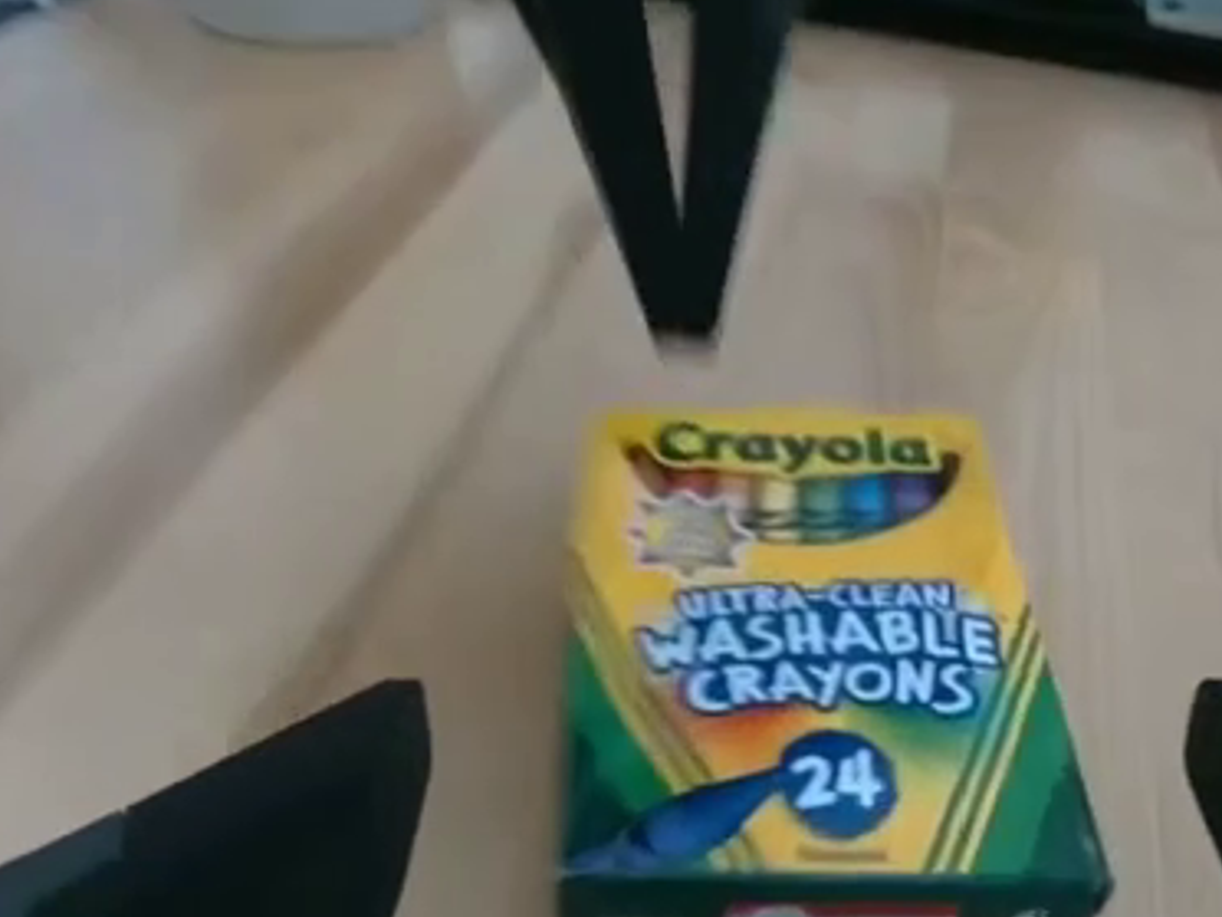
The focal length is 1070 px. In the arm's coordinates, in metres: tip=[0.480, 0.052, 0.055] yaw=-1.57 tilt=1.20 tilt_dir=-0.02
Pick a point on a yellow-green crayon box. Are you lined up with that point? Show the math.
Yellow-green crayon box: pixel (826, 826)
Going straight down, the gripper lands at: (770, 885)
Offset right in the picture: about 0.007 m
Offset up in the picture: about 0.007 m
Picture right, in the arm's axes = (cos(yaw), sin(yaw)) = (cos(-1.57), sin(-1.57)) = (0.001, -1.000)
Picture up, in the arm's axes = (-sin(yaw), cos(yaw)) = (1.000, 0.001)
Move = offset right * picture right + offset up * picture up = 0.007 * (0.001, -1.000) + 0.007 * (1.000, 0.001) = (0.007, -0.007) m
Goal = tip + move = (0.480, 0.052) + (0.007, -0.007) = (0.487, 0.045) m
Length of the move = sqrt(0.007^2 + (-0.007)^2) = 0.010 m
Lined up (within 0.02 m)? 0.010 < 0.02, so yes
